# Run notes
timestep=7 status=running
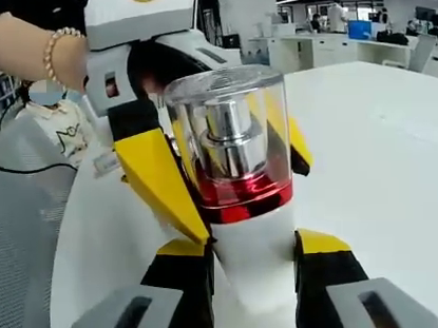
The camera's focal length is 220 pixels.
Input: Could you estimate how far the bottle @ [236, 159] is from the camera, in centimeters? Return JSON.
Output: {"answer_cm": 7.5}
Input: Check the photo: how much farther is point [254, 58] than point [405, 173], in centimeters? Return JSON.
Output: {"answer_cm": 362.7}
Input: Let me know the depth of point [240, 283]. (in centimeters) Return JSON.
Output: {"answer_cm": 10.3}
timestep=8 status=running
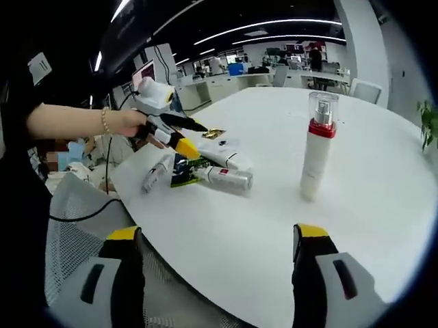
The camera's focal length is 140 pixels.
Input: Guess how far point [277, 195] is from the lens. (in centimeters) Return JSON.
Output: {"answer_cm": 23.6}
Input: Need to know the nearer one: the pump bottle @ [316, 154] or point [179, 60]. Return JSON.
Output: {"answer": "pump bottle @ [316, 154]"}
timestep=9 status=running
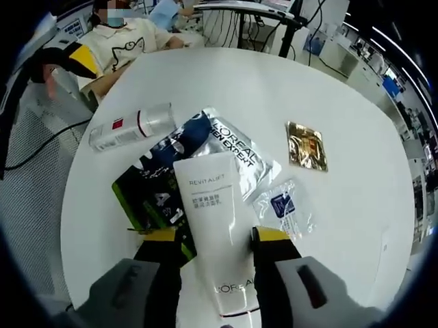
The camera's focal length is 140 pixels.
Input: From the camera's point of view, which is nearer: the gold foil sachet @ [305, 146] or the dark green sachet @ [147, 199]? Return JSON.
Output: {"answer": "dark green sachet"}
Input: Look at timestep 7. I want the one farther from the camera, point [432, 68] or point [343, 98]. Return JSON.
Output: {"answer": "point [432, 68]"}
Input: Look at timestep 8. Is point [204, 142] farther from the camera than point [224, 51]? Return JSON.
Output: {"answer": false}
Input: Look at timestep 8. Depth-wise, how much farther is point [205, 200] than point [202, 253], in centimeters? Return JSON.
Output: {"answer_cm": 8.4}
